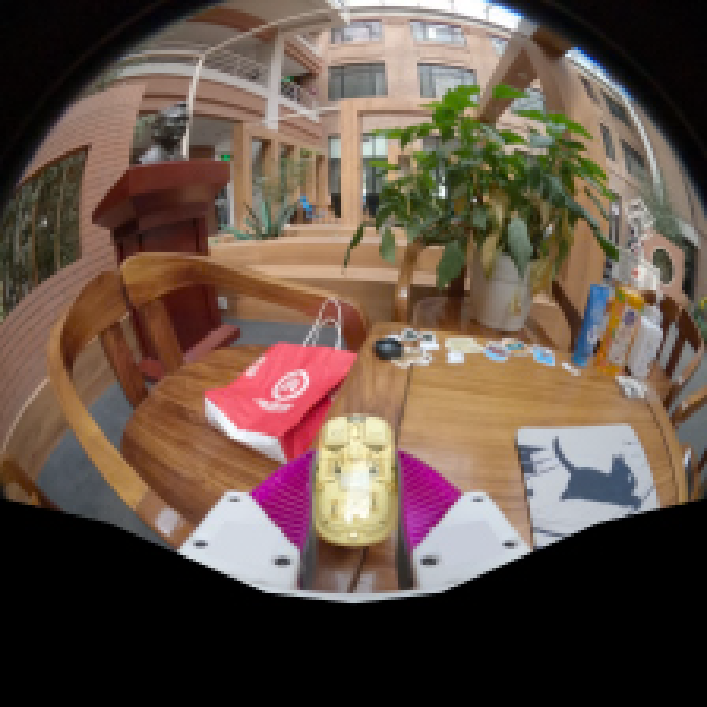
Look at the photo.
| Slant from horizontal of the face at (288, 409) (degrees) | 28 |
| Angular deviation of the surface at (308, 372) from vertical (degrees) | 71 |
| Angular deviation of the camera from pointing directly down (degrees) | 59 |
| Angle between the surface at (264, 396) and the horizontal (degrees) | 9 |
